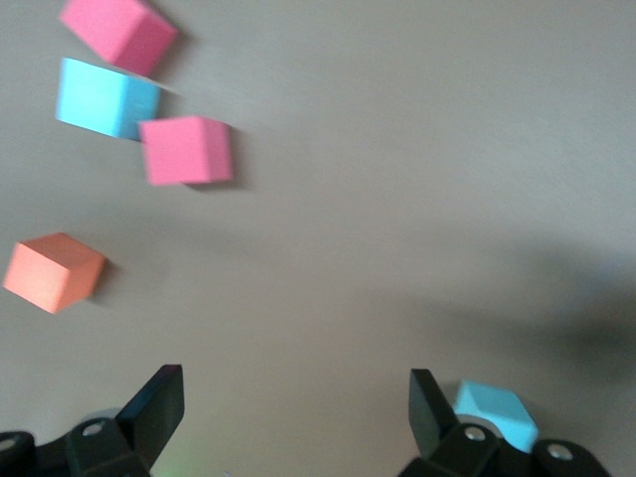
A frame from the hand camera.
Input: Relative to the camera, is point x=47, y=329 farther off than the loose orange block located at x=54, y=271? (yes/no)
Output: yes
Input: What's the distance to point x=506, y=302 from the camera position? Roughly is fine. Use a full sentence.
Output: From the lens, point x=506, y=302 is about 418 mm away.
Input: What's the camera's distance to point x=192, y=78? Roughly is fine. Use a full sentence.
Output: From the viewpoint of this photo, point x=192, y=78 is 403 mm away.
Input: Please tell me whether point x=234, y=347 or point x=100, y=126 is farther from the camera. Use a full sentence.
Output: Seen from the camera, of point x=234, y=347 and point x=100, y=126 the further one is point x=234, y=347.
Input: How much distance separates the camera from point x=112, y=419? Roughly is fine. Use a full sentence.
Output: From the viewpoint of this photo, point x=112, y=419 is 109 mm away.
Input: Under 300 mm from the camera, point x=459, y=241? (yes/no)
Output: no
